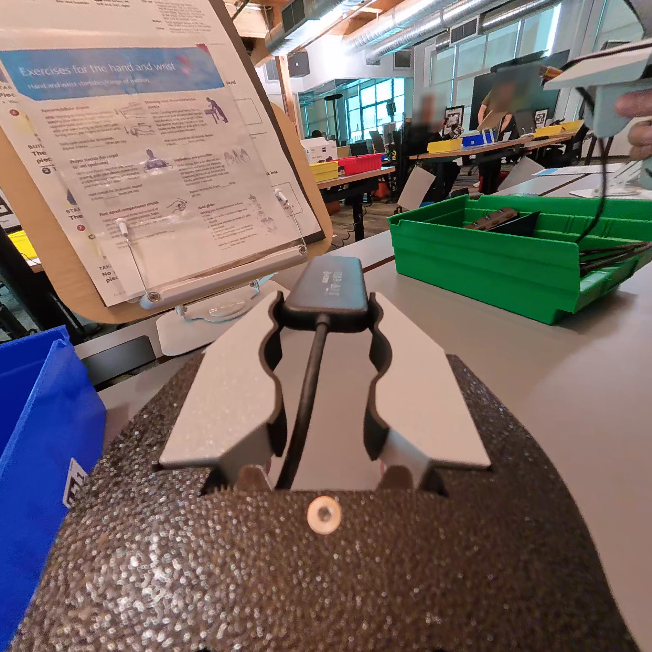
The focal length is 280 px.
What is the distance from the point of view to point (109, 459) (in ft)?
0.205

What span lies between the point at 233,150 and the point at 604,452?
1.605ft

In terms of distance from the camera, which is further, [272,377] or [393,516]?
[272,377]

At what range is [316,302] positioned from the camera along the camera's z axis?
0.403 ft

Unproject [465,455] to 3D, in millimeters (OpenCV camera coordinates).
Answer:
(32, 30, 64)

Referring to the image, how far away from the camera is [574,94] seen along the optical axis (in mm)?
4545

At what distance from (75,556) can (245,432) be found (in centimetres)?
3.4

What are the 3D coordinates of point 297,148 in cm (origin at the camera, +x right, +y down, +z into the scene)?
(-4.2, -26.7, 41.3)

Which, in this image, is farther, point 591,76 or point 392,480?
point 591,76

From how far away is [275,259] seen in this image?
1.192 ft

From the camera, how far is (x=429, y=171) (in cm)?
326.4

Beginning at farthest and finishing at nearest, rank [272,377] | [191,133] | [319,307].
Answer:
[191,133], [319,307], [272,377]

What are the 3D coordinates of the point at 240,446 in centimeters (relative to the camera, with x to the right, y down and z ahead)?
(-2.0, 2.8, 6.6)

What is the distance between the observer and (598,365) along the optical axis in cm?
27.0

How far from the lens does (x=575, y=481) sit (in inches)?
7.43

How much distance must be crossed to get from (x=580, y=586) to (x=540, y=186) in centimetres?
139.8

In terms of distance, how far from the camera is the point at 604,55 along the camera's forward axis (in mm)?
234

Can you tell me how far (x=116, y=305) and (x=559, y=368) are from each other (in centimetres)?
46.2

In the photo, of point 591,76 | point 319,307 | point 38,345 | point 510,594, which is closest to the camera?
point 510,594

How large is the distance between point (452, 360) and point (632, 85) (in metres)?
0.334

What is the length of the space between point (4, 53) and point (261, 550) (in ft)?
1.613

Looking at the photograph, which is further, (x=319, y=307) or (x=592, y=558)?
(x=319, y=307)

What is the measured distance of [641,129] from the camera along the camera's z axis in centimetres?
25.4
